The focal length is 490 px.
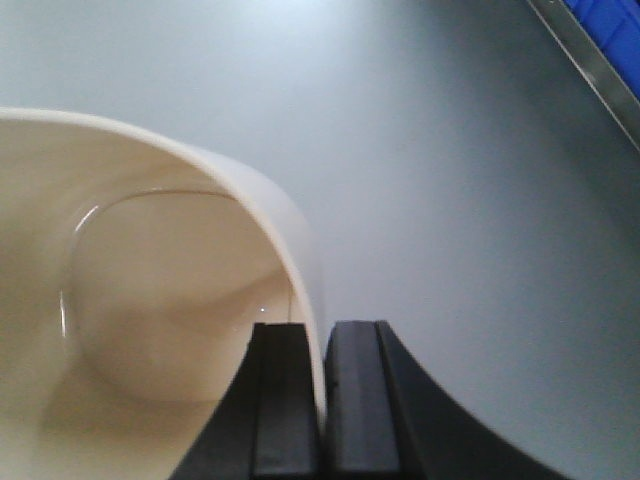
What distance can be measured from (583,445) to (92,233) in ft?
3.526

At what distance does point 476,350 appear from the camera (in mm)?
1059

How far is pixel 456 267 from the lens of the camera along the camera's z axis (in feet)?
3.668

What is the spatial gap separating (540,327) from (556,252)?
15.9 cm

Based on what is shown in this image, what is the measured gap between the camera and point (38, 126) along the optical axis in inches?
4.34

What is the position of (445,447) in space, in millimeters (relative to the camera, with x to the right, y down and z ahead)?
(17, 30, 67)

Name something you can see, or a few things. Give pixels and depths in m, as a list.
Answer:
- glossy cream-white plastic bin [170, 290]: 0.190 m

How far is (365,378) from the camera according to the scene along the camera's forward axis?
0.287 ft

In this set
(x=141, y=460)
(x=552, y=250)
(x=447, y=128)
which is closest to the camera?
(x=141, y=460)

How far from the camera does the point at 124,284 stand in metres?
0.184

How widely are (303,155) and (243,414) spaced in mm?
1122

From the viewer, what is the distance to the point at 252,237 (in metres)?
0.174

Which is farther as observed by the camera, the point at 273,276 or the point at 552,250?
the point at 552,250

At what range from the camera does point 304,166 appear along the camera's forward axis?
3.855 ft

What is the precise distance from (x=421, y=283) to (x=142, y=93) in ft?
2.871

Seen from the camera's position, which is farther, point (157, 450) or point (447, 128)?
point (447, 128)

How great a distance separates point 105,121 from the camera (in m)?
0.114

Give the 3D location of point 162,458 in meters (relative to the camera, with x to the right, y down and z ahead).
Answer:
(-0.051, 0.077, 0.163)
